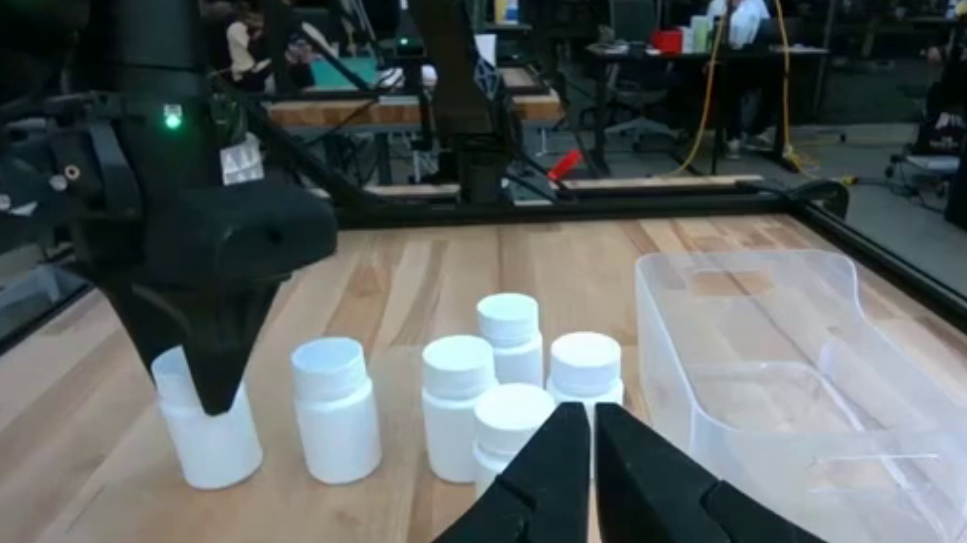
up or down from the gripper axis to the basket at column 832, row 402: down
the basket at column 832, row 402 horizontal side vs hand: right
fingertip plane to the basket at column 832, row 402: 258 mm
